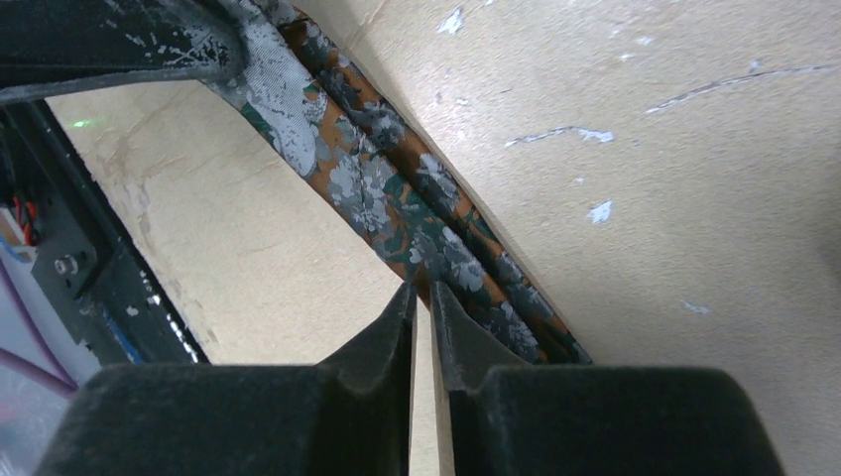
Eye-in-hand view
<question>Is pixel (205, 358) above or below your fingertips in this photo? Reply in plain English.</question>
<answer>Pixel (205, 358) appears below the fingertips in the photo.</answer>
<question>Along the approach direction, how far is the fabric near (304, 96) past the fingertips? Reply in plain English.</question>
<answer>4.3 centimetres along the approach axis.</answer>
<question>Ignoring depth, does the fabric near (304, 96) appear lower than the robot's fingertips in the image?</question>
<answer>No.</answer>
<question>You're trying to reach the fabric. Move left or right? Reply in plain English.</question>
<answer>Going by the photo, left.</answer>
